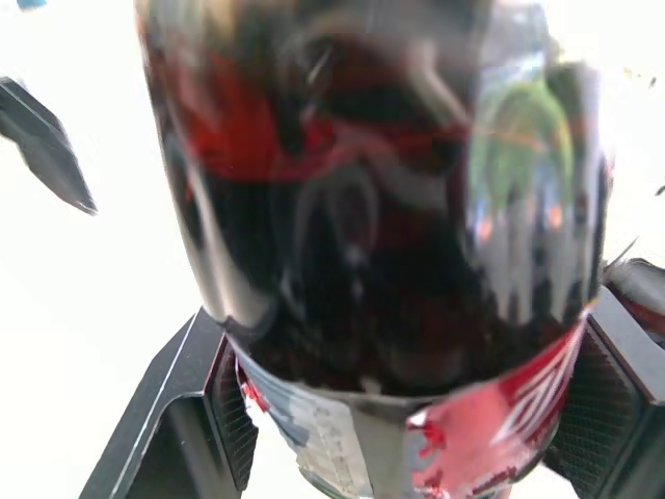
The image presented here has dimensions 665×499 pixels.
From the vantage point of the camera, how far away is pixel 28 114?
15.7 cm

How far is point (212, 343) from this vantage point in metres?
0.066

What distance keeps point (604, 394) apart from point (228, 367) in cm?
5.8

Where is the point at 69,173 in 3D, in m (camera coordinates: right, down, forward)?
(-0.091, -0.027, 0.143)

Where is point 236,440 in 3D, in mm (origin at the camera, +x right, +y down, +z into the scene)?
(-15, 31, 67)

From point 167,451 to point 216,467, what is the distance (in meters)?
0.011

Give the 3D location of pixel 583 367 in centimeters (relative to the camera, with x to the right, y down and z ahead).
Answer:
(4.1, 1.9, 6.4)

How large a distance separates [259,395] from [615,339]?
0.056 meters

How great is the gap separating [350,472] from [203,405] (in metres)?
0.025

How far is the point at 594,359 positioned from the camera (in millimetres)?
62

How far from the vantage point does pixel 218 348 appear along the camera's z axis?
65 mm

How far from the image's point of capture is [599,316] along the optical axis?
65mm

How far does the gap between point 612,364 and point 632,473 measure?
1.5 cm

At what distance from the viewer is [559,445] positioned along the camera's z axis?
6.9cm

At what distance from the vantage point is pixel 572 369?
0.212 feet

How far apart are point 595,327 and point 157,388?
2.68 inches

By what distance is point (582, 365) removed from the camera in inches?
2.54

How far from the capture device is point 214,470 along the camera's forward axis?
64 mm
